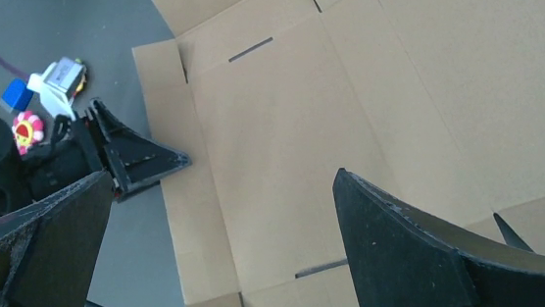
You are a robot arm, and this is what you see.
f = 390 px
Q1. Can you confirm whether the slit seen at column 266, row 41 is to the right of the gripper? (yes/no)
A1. yes

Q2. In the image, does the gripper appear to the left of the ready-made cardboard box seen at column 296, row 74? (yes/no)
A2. yes

